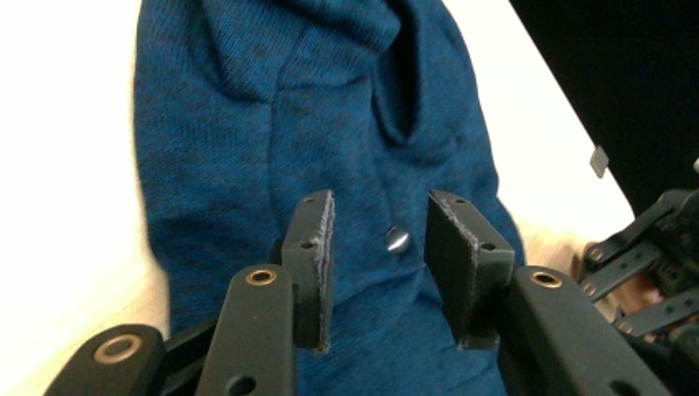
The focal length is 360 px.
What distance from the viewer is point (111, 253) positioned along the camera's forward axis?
0.11 meters

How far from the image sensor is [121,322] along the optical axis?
0.361 feet

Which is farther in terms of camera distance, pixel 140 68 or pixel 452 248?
pixel 140 68

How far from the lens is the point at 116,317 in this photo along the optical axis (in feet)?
0.36

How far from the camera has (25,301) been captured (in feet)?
0.33

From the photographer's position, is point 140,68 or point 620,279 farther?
point 620,279

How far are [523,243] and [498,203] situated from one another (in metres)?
0.03

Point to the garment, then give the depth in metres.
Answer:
(272, 124), 0.158 metres

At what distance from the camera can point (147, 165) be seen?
0.416 ft

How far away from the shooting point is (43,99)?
0.12m

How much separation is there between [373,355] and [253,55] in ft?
0.46

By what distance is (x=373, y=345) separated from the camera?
0.15 meters

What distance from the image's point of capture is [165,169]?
0.419ft

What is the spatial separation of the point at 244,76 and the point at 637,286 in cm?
25.6

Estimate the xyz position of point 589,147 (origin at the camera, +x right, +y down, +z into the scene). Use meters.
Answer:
(0.256, -0.054, 0.380)

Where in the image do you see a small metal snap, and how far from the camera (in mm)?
(398, 240), 178 mm

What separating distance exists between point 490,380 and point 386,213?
10.2 centimetres

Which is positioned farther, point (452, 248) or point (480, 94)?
point (480, 94)

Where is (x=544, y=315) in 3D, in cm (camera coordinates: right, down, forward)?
(3.1, 1.9, 5.7)
